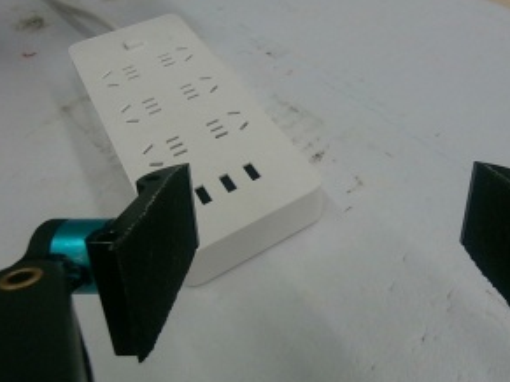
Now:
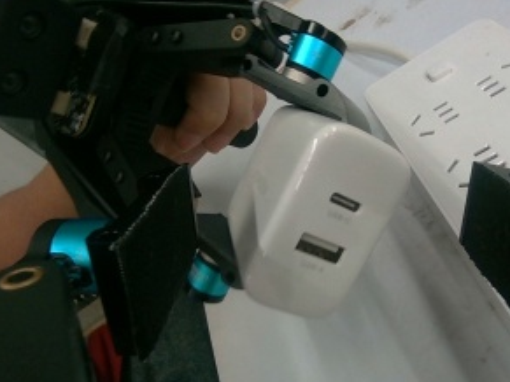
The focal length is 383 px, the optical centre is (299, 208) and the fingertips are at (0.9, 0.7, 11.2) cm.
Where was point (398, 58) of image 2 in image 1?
[102, 24]
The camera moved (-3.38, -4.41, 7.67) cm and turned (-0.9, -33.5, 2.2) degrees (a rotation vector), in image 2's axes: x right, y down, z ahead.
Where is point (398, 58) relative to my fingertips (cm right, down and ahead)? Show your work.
Same point in image 1: (102, 24)
Lens distortion: too large to triangulate
Depth by eye ≈ 28.0 cm
Right of the camera = (x - centre x) × depth / focal length = (398 - 299) × 28.0 / 383 = 7.2 cm
Down from the camera = (y - centre y) × depth / focal length = (58 - 208) × 28.0 / 383 = -11.0 cm
From the fingertips = (right, down, depth) - fingertips = (7.2, -11.0, 28.0) - (0.9, 0.7, 11.2) = (6.3, -11.7, 16.8) cm
Between the fingers? no
